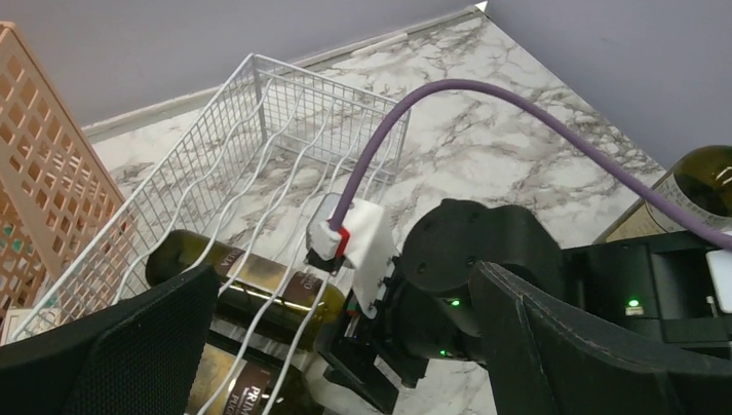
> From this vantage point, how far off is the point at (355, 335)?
0.301 m.
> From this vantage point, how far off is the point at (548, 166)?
0.666 m.
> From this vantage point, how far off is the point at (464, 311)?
0.228 m.
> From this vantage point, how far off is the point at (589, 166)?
0.673 m.
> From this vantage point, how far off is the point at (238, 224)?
0.563 m.
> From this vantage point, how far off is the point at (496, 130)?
0.699 m.
